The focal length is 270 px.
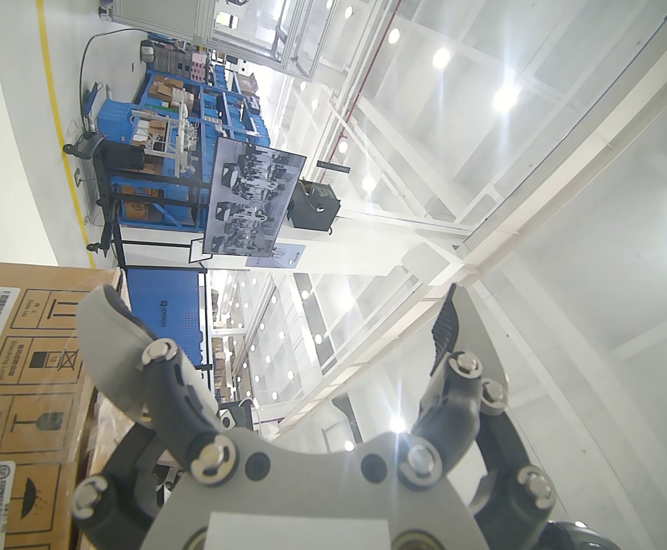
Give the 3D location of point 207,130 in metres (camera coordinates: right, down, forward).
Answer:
(-1.906, -2.185, 3.940)

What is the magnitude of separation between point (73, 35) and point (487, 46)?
941.6 cm

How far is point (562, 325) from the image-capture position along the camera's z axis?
639.4 cm

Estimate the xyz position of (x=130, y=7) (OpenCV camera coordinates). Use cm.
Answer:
(-174.0, -231.6, 202.1)

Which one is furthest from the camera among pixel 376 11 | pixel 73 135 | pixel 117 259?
pixel 376 11

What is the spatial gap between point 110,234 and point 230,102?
3.997m

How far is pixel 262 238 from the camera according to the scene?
130.03 inches

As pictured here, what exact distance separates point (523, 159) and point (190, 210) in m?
7.377

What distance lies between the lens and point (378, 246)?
5.277 m

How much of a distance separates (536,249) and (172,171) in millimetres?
7479

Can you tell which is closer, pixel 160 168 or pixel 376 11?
pixel 160 168

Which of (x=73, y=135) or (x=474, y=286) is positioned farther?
(x=474, y=286)

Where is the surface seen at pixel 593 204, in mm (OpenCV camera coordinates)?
(5264, -1424, 5481)

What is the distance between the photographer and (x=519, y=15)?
21.141 feet

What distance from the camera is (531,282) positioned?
6.697 metres

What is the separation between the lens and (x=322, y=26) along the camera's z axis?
2.787 meters

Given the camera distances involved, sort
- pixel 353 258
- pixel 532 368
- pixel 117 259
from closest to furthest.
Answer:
pixel 117 259
pixel 353 258
pixel 532 368

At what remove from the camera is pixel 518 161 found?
664.9 cm

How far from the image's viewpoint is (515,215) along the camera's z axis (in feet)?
16.641

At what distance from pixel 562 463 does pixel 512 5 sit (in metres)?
11.595

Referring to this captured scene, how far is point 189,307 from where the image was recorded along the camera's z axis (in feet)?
11.774

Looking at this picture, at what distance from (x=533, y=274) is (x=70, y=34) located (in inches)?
334.92
